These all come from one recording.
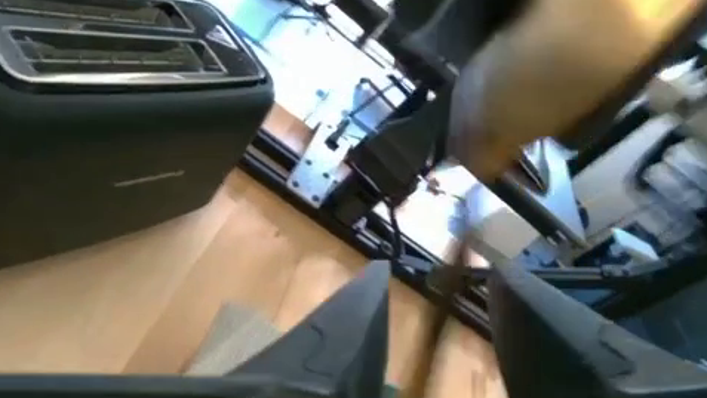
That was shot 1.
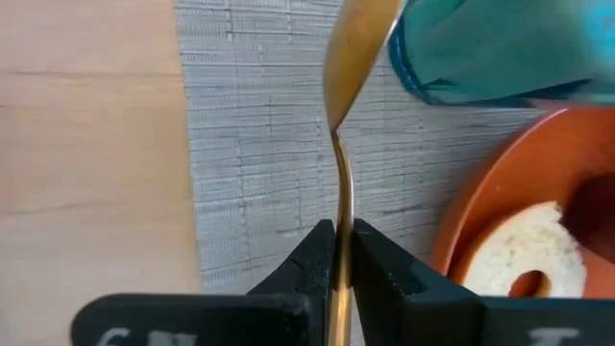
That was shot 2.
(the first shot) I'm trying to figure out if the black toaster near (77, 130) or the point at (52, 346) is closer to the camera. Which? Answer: black toaster near (77, 130)
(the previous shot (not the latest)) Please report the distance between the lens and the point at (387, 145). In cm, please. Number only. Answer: 56.4
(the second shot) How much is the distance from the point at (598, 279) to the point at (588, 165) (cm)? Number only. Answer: 7.9
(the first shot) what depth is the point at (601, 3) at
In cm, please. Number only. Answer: 12.3
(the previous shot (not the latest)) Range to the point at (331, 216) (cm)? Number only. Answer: 63.2
